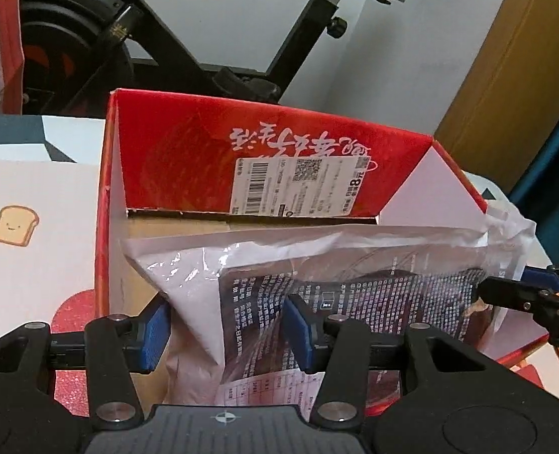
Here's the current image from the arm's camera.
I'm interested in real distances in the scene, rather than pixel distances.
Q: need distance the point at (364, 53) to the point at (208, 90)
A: ~0.573 m
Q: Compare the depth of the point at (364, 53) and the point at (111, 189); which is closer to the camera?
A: The point at (111, 189)
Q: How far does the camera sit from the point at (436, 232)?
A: ~0.199 m
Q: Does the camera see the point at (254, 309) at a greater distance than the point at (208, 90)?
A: No
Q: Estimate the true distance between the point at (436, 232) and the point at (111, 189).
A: ~0.174 m
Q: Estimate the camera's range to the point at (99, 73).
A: ~0.715 m
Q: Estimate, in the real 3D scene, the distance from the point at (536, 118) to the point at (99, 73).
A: ~1.008 m
